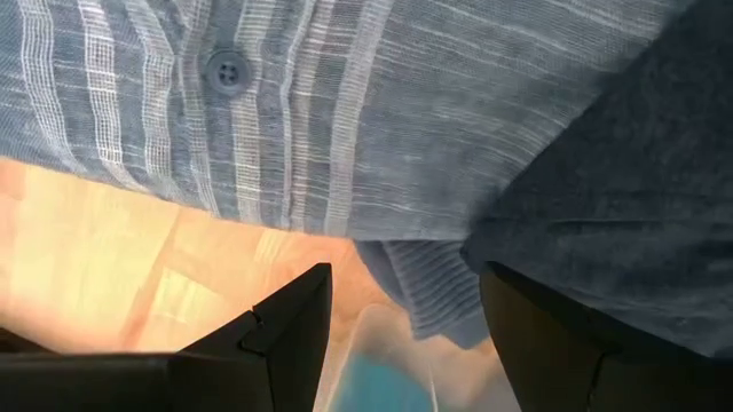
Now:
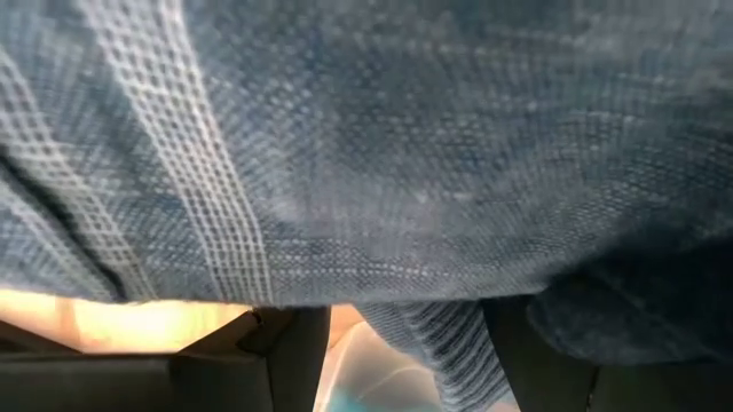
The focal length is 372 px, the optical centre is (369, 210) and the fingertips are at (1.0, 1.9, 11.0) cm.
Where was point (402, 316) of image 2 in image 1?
[391, 262]
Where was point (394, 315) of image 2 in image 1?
[387, 262]
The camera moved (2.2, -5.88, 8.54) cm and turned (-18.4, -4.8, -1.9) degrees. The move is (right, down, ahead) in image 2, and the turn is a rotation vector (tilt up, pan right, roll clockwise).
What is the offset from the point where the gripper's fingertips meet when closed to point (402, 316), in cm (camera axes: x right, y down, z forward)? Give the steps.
Match in image 1: (391, 262)
Lens distortion: small
Corrected for the turn = (391, 262) rotated by (18.4, 4.8, 1.9) degrees = (423, 143)
Disparity in y = 143 - 316 = -173 px
Pixels from centre = 143 - 210 = -67 px
Depth = (focal length · move down - pixels from centre · move ahead) / disparity = (372 · (-5.88) - (-67) · 8.54) / (-173) = (-2187.36 - (-572.18)) / (-173) = -1615.18 / (-173) = 9.3 cm
Right of the camera = (x - centre x) · depth / focal length = (402 - 369) · 9.3 / 372 = 0.8 cm
Down from the camera = (y - centre y) · depth / focal length = (316 - 210) · 9.3 / 372 = 2.7 cm
From the fingertips = (right, down, depth) - fingertips = (0.8, 2.7, 9.3) - (1.0, 1.9, 11.0) = (-0.2, 0.8, -1.7) cm
Is that point where the fingertips would close? yes
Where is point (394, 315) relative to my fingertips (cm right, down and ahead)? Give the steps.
Match in image 1: (387, 262)
Lens distortion: small
Corrected for the turn = (387, 262) rotated by (18.4, 4.8, 1.9) degrees = (419, 142)
Disparity in y = 142 - 315 = -173 px
Pixels from centre = 142 - 210 = -68 px
Depth = (focal length · move down - pixels from centre · move ahead) / disparity = (372 · (-5.88) - (-68) · 8.54) / (-173) = (-2187.36 - (-580.72)) / (-173) = -1606.64 / (-173) = 9.3 cm
Right of the camera = (x - centre x) · depth / focal length = (394 - 369) · 9.3 / 372 = 0.6 cm
Down from the camera = (y - centre y) · depth / focal length = (315 - 210) · 9.3 / 372 = 2.6 cm
From the fingertips = (right, down, depth) - fingertips = (0.6, 2.6, 9.3) - (1.0, 1.9, 11.0) = (-0.4, 0.7, -1.7) cm
Is that point where the fingertips would close? yes
